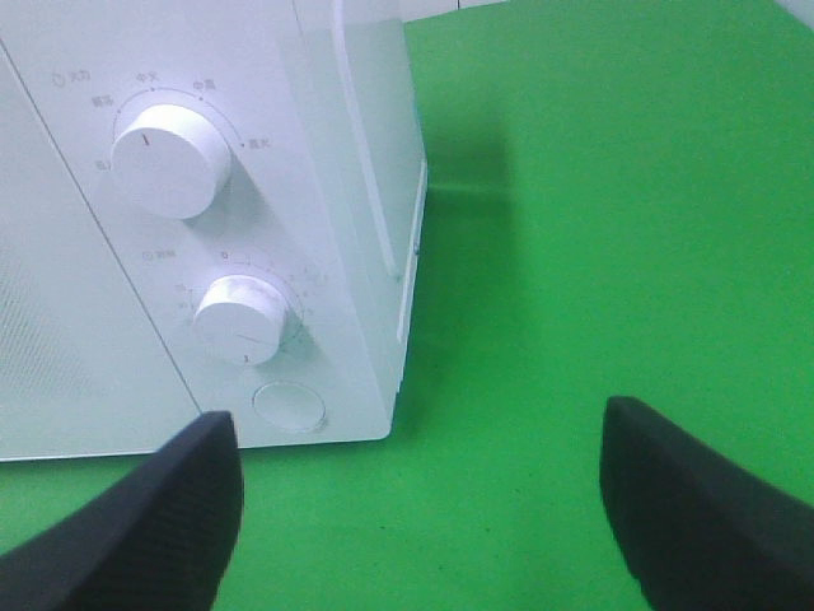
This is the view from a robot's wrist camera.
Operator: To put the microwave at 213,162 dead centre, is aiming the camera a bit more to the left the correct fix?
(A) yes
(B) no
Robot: (A)
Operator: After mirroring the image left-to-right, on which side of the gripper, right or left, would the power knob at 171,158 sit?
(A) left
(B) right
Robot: (B)
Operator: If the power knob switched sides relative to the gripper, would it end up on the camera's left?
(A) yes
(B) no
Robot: (B)
